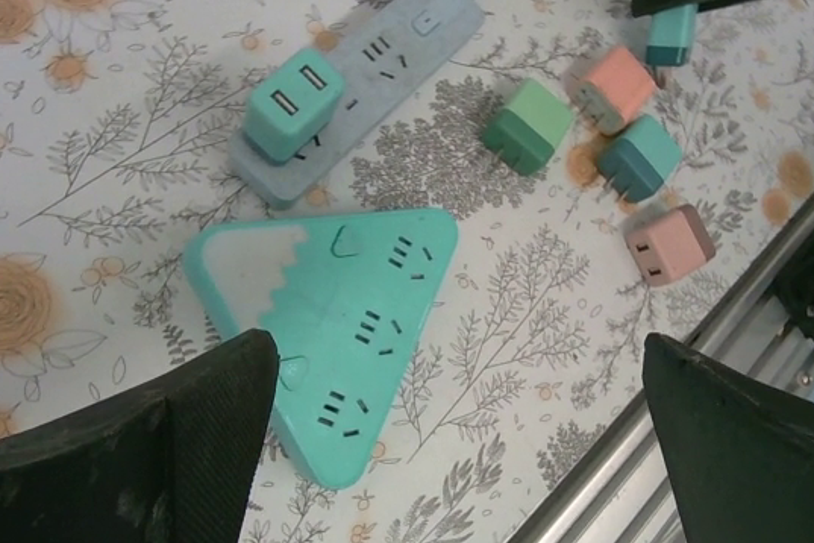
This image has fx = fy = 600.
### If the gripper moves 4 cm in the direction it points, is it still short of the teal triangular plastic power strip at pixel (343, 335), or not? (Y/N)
Y

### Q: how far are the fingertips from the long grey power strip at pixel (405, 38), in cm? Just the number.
23.8

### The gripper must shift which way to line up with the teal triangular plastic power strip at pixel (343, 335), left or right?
left

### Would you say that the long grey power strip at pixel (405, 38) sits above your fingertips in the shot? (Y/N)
Y

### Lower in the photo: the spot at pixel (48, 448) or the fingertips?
the spot at pixel (48, 448)

